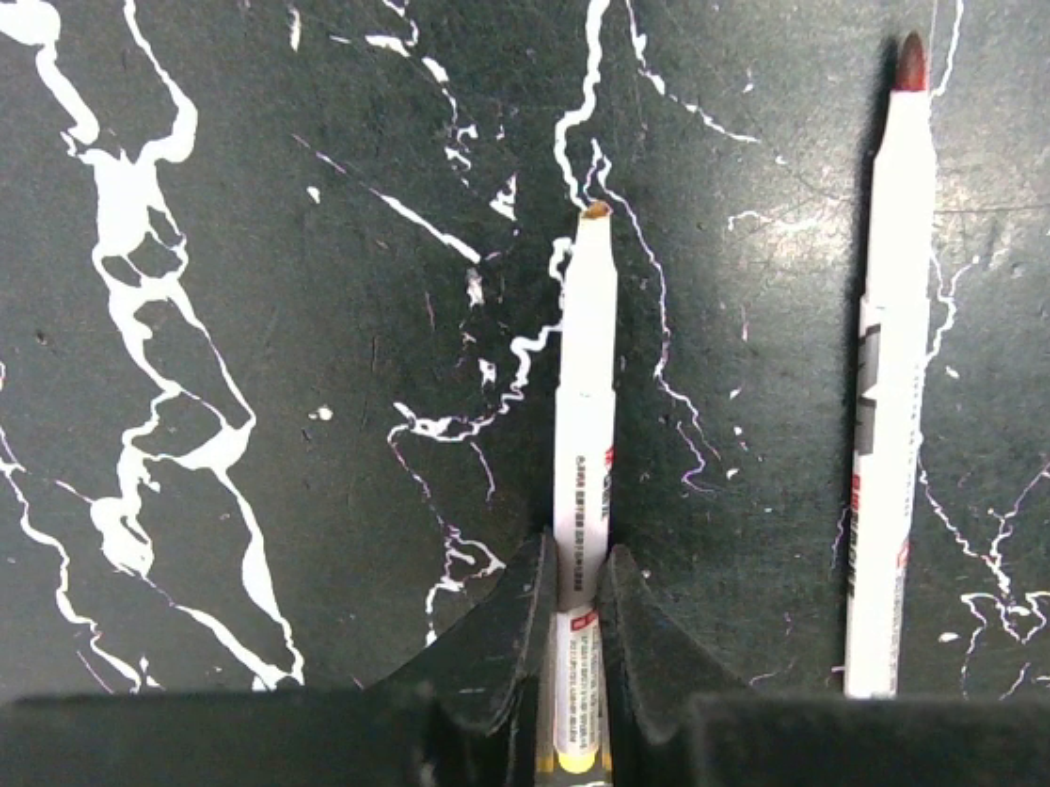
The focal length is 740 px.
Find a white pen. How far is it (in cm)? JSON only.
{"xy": [892, 334], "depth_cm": 11.3}
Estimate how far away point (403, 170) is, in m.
0.110
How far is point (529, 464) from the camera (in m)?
0.138
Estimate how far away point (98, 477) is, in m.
0.144
